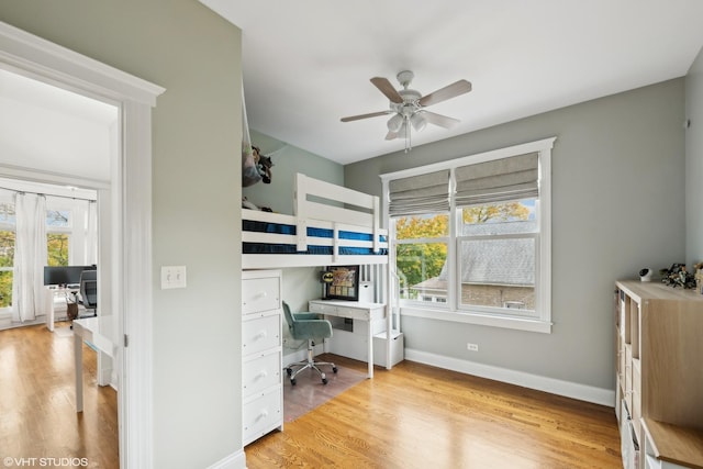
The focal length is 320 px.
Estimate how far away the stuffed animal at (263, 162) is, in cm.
263.3
